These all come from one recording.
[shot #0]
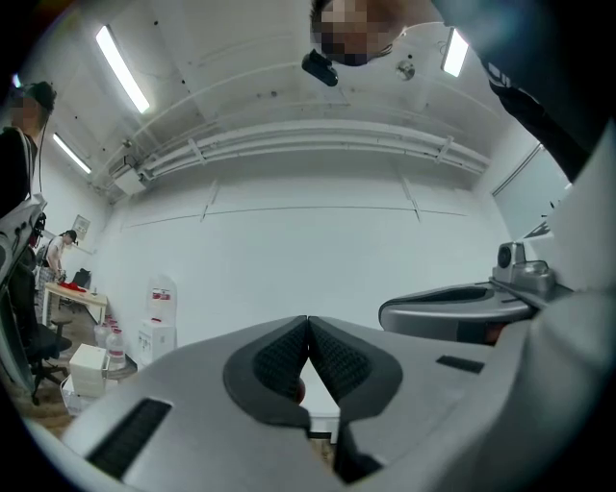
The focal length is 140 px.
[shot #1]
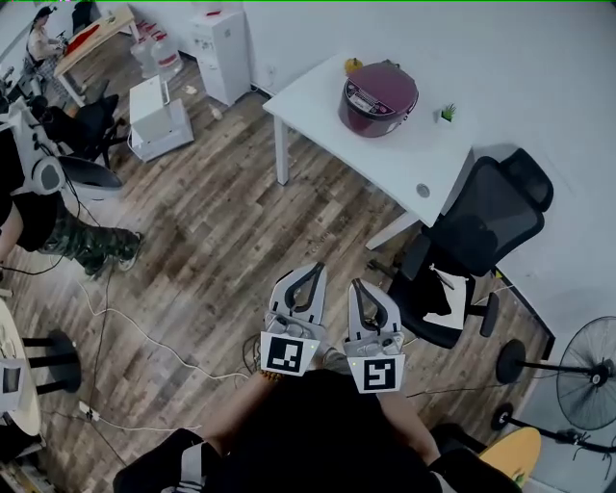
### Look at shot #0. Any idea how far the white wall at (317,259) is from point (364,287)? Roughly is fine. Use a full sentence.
A string stretched from the white wall at (317,259) to point (364,287) would measure 0.5 m.

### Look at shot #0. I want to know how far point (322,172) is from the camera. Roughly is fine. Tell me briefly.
Point (322,172) sits 1.7 m from the camera.

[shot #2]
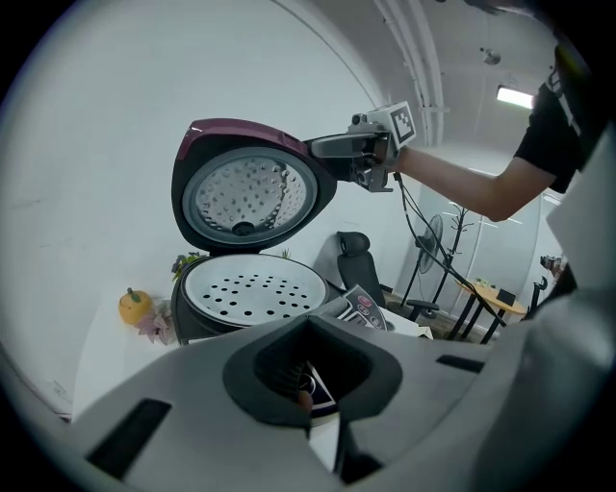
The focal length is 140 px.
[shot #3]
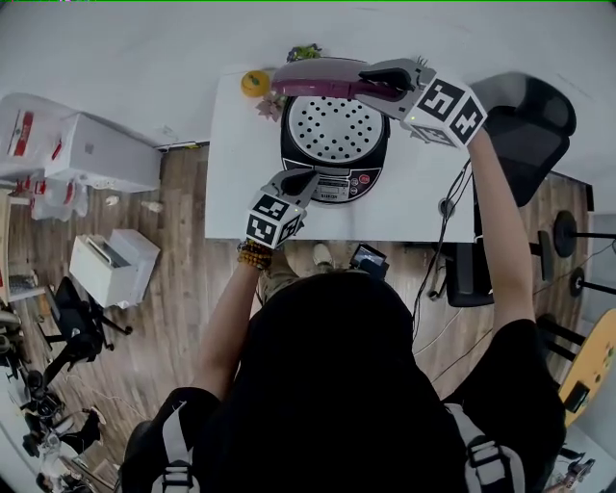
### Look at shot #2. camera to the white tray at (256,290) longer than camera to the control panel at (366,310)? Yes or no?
Yes

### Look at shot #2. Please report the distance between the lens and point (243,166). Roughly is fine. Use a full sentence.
Seen from the camera, point (243,166) lies at a depth of 0.2 m.

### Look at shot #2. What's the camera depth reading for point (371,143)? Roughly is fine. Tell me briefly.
The z-distance from the camera to point (371,143) is 0.2 m.

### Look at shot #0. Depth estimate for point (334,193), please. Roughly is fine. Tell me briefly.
Point (334,193) has a depth from the camera of 1.5 m.

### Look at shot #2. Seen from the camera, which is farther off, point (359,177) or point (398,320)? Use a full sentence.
Depth comparison of point (359,177) and point (398,320): the farther is point (398,320).

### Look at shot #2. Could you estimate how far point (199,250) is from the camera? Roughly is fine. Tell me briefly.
The camera is separated from point (199,250) by 0.4 m.

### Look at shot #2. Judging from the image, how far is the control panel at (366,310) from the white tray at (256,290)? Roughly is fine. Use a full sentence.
The vector from the control panel at (366,310) to the white tray at (256,290) has a length of 0.2 m.

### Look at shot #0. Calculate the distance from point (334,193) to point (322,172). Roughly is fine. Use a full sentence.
In the real scene, point (334,193) and point (322,172) are separated by 0.4 m, point to point.

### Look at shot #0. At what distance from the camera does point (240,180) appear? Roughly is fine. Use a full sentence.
As far as I can tell, point (240,180) is 1.8 m from the camera.

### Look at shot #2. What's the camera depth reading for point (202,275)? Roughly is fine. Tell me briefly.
The camera's distance to point (202,275) comes out to 0.2 m.

